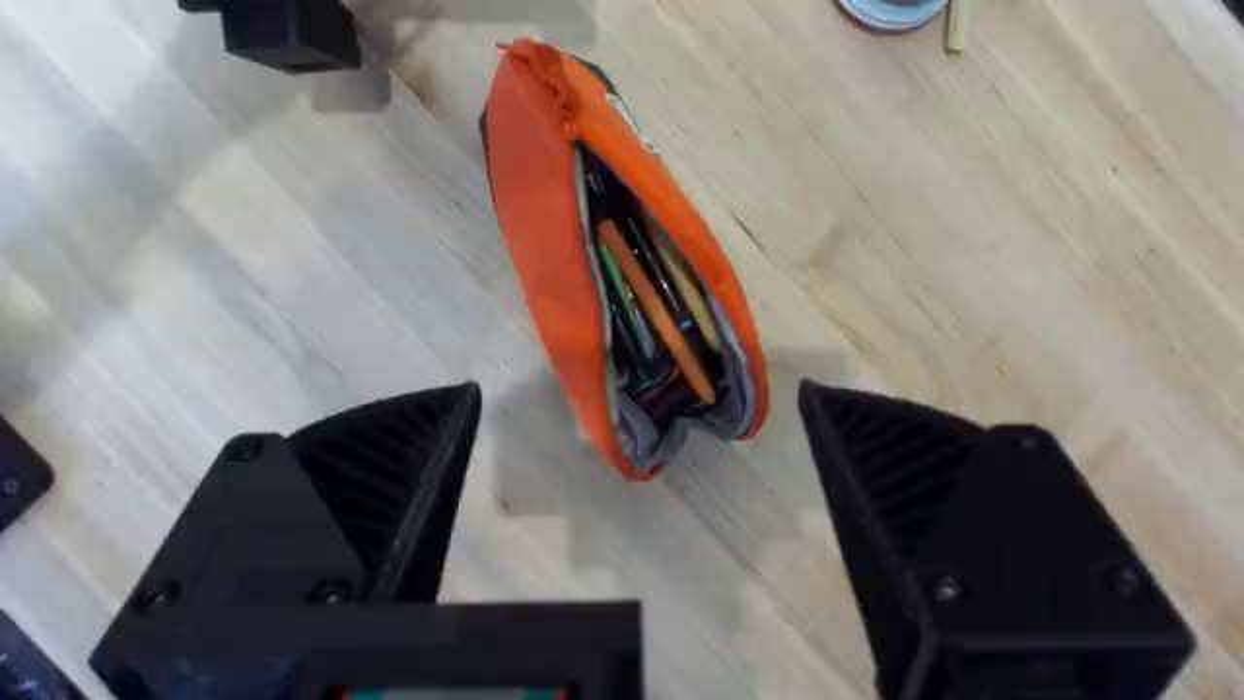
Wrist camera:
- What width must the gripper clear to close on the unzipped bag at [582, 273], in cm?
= 9.5
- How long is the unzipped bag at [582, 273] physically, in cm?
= 21.3
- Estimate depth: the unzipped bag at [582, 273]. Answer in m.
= 0.327
